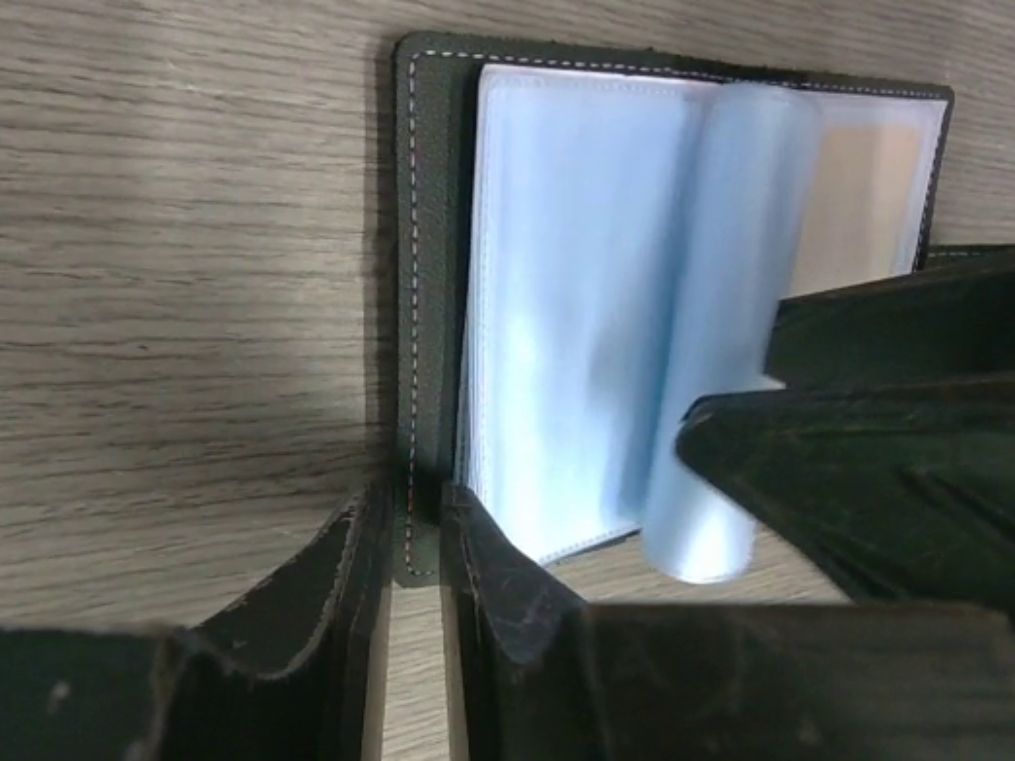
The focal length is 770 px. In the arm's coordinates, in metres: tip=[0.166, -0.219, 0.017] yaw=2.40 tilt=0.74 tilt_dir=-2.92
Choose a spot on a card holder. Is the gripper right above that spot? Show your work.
Card holder: pixel (438, 65)
Going straight down, the gripper lands at: (405, 496)
Gap right in the picture ≈ 0.005 m
Gap up in the picture ≈ 0.079 m
Picture right, in the arm's axes = (cos(yaw), sin(yaw)) = (cos(2.40), sin(2.40)) = (-0.737, 0.675)
Picture up, in the arm's axes = (-sin(yaw), cos(yaw)) = (-0.675, -0.737)
Move = gap right * picture right + gap up * picture up = 0.005 * (-0.737, 0.675) + 0.079 * (-0.675, -0.737) = (-0.057, -0.055) m
Target = tip + move = (0.166, -0.219) + (-0.057, -0.055) = (0.109, -0.274) m
Length of the move = sqrt((-0.057)^2 + (-0.055)^2) = 0.079 m
Lined up (within 0.02 m)? 0.079 >= 0.02, so no
